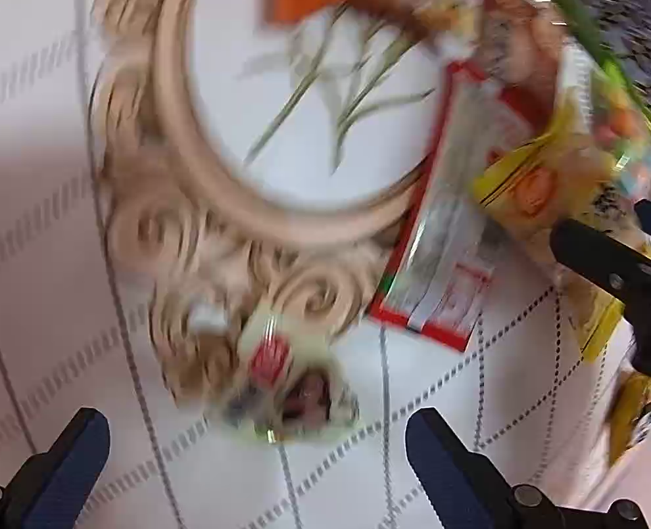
### Estimate the distance from the camera to pixel (12,294).
1) 0.057 m
2) 0.012 m
3) 0.027 m
4) 0.124 m
4)

### Give me the range from the camera to pixel (281,487).
1) 0.363 m
2) 0.175 m
2)

### Does the gap between the lens and pixel (0,261) exceed 0.07 m?
1) Yes
2) No
1)

### Find the distance between pixel (96,263) and the camera.
1) 0.083 m
2) 0.225 m
3) 0.137 m
4) 0.369 m
3)

